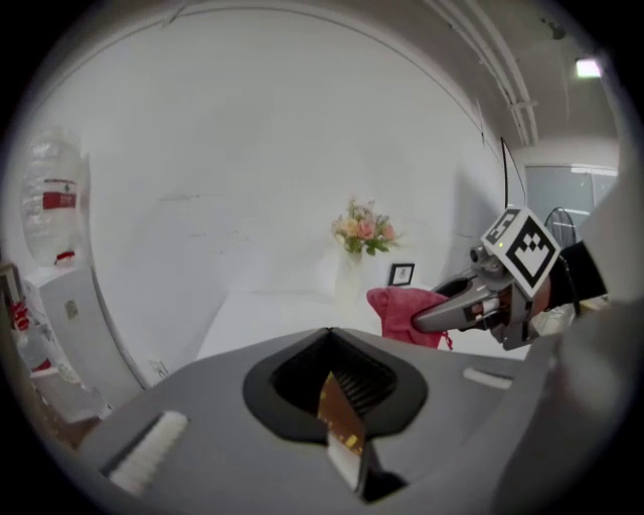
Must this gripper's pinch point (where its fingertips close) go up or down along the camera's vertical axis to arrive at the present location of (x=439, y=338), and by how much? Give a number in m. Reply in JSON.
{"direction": "down", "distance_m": 0.055}

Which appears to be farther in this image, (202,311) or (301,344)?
(202,311)

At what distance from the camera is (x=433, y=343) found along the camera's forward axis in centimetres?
15.4

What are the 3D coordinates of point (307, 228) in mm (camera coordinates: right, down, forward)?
(-50, -90, 502)

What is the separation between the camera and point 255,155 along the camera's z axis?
402 mm

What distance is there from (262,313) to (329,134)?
62.3cm

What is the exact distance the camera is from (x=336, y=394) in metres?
0.146

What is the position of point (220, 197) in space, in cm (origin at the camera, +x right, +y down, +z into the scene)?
(-31.2, -17.8, 39.8)

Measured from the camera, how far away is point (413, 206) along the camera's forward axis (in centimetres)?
63.2

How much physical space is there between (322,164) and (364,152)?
0.620 feet

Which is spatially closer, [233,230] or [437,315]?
[437,315]

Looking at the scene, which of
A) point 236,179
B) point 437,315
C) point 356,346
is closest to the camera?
point 356,346

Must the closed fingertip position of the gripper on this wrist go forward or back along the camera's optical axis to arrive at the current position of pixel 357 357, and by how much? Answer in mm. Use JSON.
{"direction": "back", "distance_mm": 37}

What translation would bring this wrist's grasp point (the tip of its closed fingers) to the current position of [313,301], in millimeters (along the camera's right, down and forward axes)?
(-37, 94, 364)

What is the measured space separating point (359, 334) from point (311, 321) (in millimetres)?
300

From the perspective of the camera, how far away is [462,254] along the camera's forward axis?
2.868 feet

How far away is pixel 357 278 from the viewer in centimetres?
42.0

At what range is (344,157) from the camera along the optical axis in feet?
1.611

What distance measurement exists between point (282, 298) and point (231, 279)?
17.9 cm

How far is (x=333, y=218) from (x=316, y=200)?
0.285 ft

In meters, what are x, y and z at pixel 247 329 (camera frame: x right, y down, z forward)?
(-0.171, 0.169, 0.303)

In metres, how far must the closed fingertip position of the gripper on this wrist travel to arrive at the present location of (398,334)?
0.114

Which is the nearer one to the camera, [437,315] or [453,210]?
[437,315]

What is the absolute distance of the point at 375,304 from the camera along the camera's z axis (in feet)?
0.662

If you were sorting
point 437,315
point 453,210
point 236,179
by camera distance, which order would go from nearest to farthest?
1. point 437,315
2. point 236,179
3. point 453,210

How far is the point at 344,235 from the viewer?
1.095 ft

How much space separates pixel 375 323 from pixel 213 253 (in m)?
0.526
